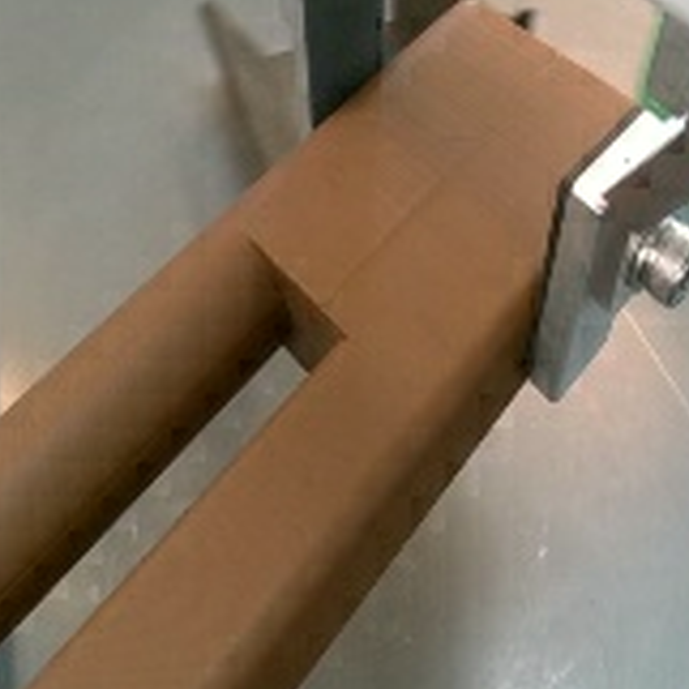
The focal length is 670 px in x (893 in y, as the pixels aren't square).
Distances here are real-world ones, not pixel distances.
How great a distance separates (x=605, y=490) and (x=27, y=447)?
18.9cm

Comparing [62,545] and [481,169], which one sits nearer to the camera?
[62,545]

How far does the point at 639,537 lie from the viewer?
0.224 metres

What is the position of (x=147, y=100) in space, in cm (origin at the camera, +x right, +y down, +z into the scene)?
(-10.0, -9.4, 35.4)

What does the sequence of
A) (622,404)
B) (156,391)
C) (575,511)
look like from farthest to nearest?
1. (622,404)
2. (575,511)
3. (156,391)

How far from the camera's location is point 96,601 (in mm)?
228

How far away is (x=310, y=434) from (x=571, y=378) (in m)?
0.054

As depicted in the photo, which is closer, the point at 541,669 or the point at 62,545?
the point at 62,545

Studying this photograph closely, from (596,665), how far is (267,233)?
0.148 meters

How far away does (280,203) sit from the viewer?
0.474 ft

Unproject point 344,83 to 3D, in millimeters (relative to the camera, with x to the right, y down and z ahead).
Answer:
(0, -47, 162)

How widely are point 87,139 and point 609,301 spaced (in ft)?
0.946

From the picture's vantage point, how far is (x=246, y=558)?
0.109 meters

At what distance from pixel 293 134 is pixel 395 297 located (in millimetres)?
199

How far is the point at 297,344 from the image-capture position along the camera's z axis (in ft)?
0.497

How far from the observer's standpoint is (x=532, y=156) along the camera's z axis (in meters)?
0.146

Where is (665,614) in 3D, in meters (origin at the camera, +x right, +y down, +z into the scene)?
(0.106, 0.067, 0.211)

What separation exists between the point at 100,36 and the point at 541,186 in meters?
0.317

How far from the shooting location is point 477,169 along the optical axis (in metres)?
0.146

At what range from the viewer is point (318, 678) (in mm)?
207

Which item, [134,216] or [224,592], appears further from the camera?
[134,216]

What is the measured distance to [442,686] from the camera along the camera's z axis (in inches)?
8.01

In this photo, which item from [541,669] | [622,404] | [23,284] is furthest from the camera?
[23,284]
